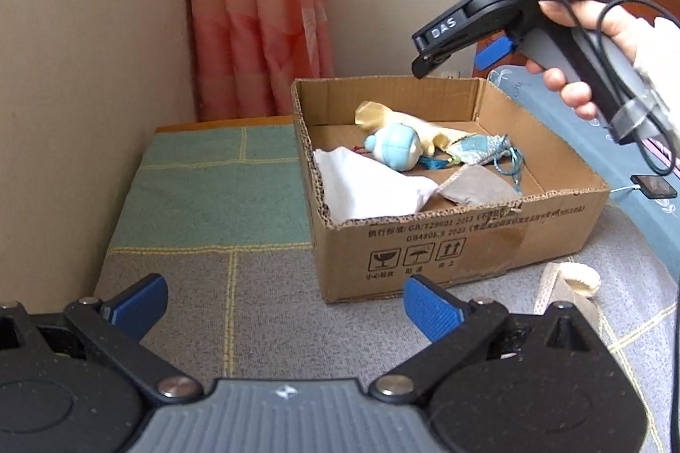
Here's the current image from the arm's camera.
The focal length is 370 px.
breadth of the light-blue round toy at column 395, row 147: 4.9 centimeters
farther item, the cream rolled cloth at column 573, row 281 vs the blue tasselled pouch at column 479, row 150: The blue tasselled pouch
the grey cloth at column 477, row 189 distance to camera: 29.9 centimeters
the white cloth at column 365, row 187 z distance from camera: 31.9 centimeters
the light-blue round toy at column 395, row 147 vs the cardboard box at column 464, row 249 nearer camera: The cardboard box
